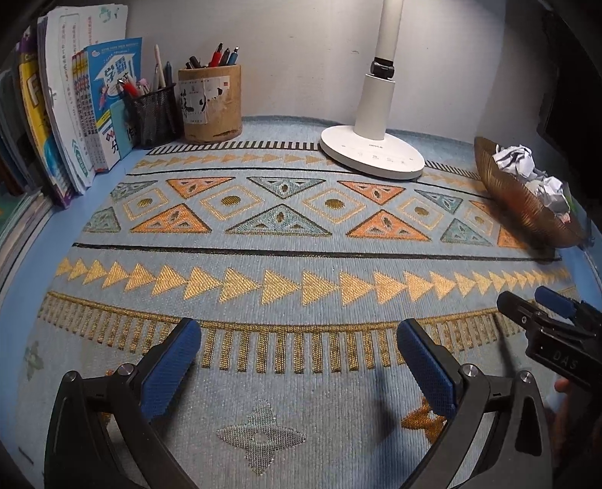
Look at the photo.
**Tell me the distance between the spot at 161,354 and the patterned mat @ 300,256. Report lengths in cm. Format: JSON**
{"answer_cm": 12.3}

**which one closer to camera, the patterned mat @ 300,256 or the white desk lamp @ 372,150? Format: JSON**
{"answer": "patterned mat"}

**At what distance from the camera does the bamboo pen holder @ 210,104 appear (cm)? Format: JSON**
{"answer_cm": 27.1}

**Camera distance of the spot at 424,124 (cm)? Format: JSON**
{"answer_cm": 37.4}

